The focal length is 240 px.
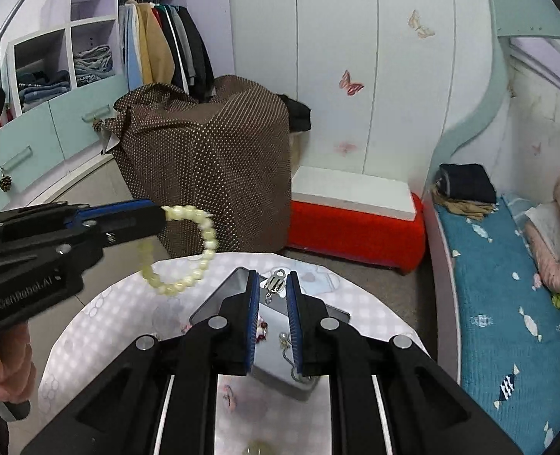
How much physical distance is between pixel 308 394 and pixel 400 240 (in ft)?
3.232

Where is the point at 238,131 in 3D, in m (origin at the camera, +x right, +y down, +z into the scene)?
(-0.121, -0.282, 0.650)

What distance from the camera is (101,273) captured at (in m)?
0.725

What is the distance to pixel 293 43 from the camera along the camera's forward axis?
922mm

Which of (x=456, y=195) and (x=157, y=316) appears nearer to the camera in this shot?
(x=157, y=316)

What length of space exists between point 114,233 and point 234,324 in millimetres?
72

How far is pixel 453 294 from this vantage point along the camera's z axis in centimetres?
62.2

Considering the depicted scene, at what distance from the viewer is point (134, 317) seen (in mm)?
287

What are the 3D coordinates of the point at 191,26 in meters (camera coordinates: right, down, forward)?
(-0.429, -1.000, 0.802)

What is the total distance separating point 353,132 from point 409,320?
99.2cm

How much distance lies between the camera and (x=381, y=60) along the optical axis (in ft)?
2.776

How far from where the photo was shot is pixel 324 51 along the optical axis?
2.983 feet

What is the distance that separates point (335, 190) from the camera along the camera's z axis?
3.695ft

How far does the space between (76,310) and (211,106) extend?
0.904 meters

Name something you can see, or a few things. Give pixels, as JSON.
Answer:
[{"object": "bracelet", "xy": [191, 246]}, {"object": "silver clip", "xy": [276, 279]}, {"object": "silver earring", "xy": [285, 340]}, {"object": "metal tray", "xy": [233, 288]}]

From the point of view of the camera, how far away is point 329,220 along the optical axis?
1093mm

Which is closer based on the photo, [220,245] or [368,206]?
[220,245]

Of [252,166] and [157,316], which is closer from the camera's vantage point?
[157,316]
